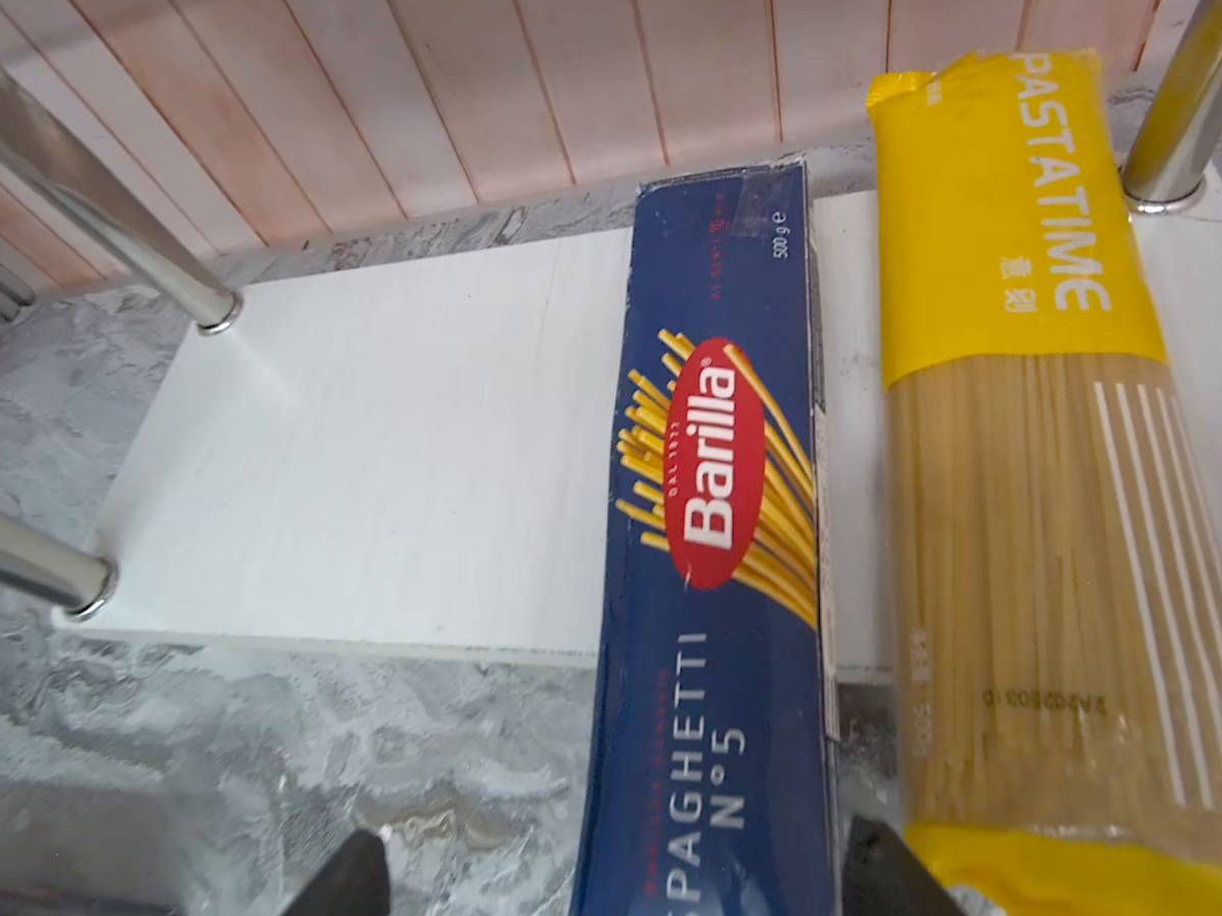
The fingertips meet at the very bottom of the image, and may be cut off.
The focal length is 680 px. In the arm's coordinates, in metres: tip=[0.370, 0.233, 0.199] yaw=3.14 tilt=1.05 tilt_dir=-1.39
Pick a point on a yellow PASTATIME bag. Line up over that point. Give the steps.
Yellow PASTATIME bag: at (1047, 513)
Where the gripper would land: (722, 900)
Error right in the image ~ 0.098 m
Error up in the image ~ 0.089 m
Image right, in the arm's axes = (cos(yaw), sin(yaw)) = (cos(3.14), sin(3.14)) = (-1.000, 0.002)
Image up, in the arm's axes = (-sin(yaw), cos(yaw)) = (-0.002, -1.000)
Move = error right * image right + error up * image up = 0.098 * (-1.000, 0.002) + 0.089 * (-0.002, -1.000) = (-0.098, -0.089) m
Target = tip + move = (0.370, 0.233) + (-0.098, -0.089) = (0.272, 0.144) m
Distance to move = sqrt((-0.098)**2 + (-0.089)**2) = 0.132 m
Lined up before the move (within 0.02 m)? 0.132 >= 0.02, so no
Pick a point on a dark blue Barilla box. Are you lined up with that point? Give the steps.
Dark blue Barilla box: at (714, 566)
Where the gripper would land: (722, 900)
Error right in the image ~ 0.005 m
Error up in the image ~ 0.080 m
Image right, in the arm's axes = (cos(yaw), sin(yaw)) = (cos(3.14), sin(3.14)) = (-1.000, 0.002)
Image up, in the arm's axes = (-sin(yaw), cos(yaw)) = (-0.002, -1.000)
Move = error right * image right + error up * image up = 0.005 * (-1.000, 0.002) + 0.080 * (-0.002, -1.000) = (-0.005, -0.080) m
Target = tip + move = (0.370, 0.233) + (-0.005, -0.080) = (0.365, 0.153) m
Distance to move = sqrt((-0.005)**2 + (-0.080)**2) = 0.080 m
Lined up (within 0.02 m)? 0.080 >= 0.02, so no
